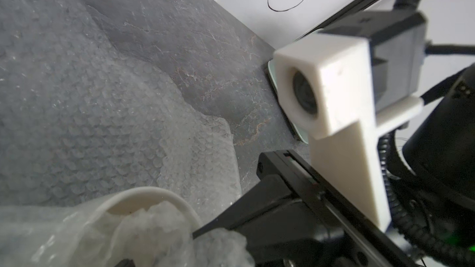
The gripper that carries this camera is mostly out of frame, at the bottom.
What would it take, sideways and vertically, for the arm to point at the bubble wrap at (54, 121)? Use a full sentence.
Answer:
To line the gripper up with the bubble wrap at (54, 121), it should move 5.5 inches left and 0.8 inches up.
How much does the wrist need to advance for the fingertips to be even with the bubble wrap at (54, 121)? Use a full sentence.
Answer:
Along the tool axis, the bubble wrap at (54, 121) sits beyond the tool tip by 3.8 inches.
